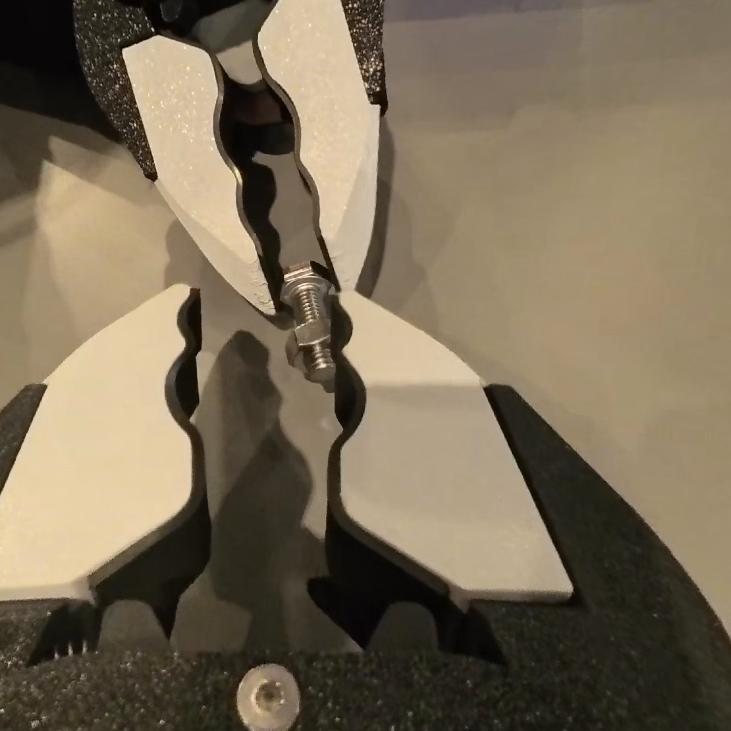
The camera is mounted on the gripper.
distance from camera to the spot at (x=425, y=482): 8 cm
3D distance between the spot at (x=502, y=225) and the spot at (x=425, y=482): 17 cm
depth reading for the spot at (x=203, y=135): 15 cm
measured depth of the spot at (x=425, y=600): 7 cm
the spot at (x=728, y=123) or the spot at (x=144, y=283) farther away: the spot at (x=728, y=123)
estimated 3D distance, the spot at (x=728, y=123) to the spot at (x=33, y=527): 31 cm
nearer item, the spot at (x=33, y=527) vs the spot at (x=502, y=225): the spot at (x=33, y=527)
